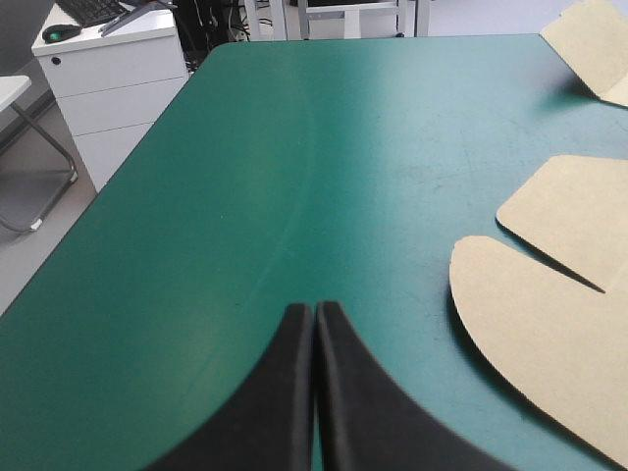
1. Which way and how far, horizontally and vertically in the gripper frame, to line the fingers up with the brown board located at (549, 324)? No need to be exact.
152 millimetres to the right, then 105 millimetres down
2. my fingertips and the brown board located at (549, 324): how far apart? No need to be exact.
246 millimetres
